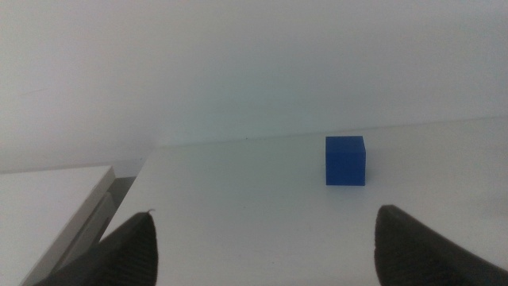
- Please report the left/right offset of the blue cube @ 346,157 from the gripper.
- 11.7 centimetres right
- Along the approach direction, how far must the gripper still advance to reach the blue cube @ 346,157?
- roughly 32.6 centimetres
